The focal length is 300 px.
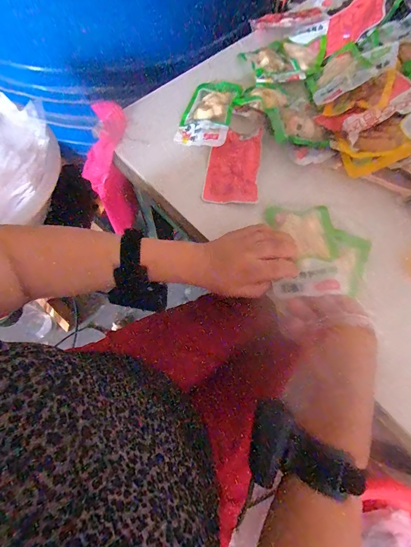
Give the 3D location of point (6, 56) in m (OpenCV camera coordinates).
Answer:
(-0.427, -0.467, 0.639)

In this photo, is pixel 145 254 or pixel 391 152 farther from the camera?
pixel 391 152

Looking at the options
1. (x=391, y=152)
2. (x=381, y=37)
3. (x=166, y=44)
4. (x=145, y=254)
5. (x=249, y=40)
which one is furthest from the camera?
(x=166, y=44)

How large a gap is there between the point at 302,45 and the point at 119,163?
38.8cm

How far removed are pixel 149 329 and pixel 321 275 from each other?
0.678ft

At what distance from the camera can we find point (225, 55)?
0.528m

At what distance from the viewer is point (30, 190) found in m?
0.466

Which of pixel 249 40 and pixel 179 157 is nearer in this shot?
pixel 179 157

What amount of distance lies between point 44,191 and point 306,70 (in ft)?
1.549

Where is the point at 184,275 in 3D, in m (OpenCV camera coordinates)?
(-0.024, 0.002, 0.333)

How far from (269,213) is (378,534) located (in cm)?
70.8

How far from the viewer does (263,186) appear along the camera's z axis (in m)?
0.414

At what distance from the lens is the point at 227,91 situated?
0.473 meters

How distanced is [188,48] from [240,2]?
197 mm

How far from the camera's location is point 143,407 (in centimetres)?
29.0

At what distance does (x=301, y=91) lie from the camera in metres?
0.478

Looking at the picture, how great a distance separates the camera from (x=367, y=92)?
1.338 ft

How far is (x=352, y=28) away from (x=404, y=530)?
95.0 centimetres

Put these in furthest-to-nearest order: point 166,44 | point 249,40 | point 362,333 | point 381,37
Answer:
point 166,44 → point 249,40 → point 381,37 → point 362,333

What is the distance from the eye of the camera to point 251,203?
0.410 meters

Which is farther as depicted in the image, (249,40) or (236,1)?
(236,1)

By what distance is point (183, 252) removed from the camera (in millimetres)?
335

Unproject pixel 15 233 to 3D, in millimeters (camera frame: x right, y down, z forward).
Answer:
(-190, -40, 297)
